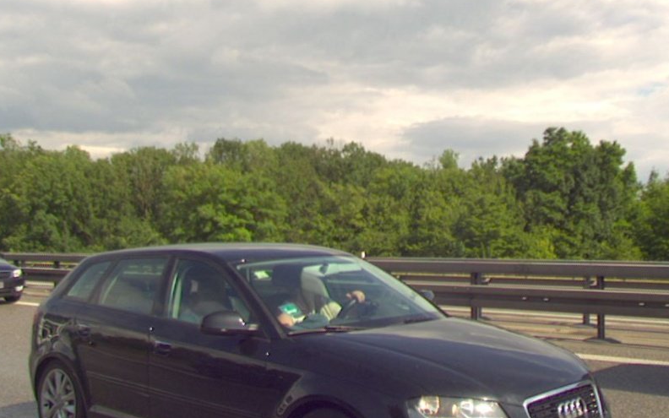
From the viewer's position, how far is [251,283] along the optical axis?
5909 millimetres

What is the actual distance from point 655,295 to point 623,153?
199 feet

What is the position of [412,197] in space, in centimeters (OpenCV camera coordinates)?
(622, -92, 6639)

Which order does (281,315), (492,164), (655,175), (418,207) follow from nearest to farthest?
1. (281,315)
2. (418,207)
3. (492,164)
4. (655,175)

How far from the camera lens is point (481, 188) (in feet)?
225

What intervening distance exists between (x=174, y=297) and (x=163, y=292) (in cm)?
8

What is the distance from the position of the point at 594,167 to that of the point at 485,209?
42.4 feet

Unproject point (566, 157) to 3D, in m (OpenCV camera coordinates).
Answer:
(18.27, -3.93, 66.12)

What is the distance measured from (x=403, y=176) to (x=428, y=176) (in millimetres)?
2768

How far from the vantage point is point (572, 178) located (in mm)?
64243

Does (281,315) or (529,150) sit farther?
(529,150)

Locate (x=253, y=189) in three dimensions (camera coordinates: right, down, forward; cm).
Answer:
(-631, -149, 6610)

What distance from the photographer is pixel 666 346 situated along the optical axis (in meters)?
10.7

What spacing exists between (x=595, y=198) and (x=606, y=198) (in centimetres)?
179

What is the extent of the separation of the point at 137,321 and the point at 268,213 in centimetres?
6125

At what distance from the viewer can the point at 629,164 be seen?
67879mm

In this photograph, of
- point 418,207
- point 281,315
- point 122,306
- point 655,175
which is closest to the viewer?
point 122,306

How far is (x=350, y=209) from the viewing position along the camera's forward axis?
64.5 metres

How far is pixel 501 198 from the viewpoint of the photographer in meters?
58.5

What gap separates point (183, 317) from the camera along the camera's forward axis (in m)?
4.72

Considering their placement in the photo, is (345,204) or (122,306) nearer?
(122,306)

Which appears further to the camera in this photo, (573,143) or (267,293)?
(573,143)

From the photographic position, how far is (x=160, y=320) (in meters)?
4.86
